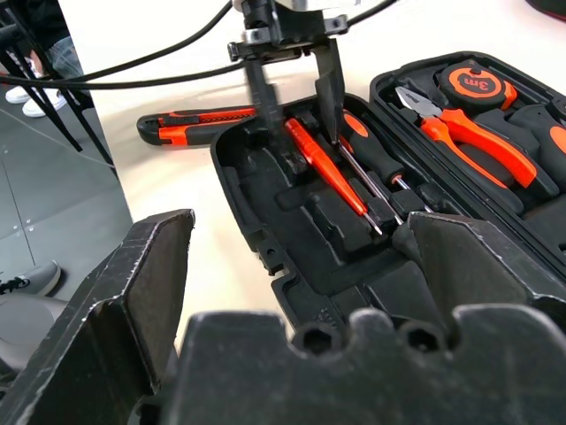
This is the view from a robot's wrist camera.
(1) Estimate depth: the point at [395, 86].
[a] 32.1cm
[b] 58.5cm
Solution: [a] 32.1cm
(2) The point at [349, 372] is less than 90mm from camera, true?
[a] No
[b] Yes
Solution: [b] Yes
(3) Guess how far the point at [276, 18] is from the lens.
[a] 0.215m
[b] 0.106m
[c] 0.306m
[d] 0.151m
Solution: [a] 0.215m
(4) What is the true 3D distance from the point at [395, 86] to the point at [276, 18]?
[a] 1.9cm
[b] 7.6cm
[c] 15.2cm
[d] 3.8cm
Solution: [c] 15.2cm
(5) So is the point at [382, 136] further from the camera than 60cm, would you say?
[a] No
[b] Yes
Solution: [a] No
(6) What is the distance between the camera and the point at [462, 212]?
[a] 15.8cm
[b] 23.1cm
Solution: [b] 23.1cm
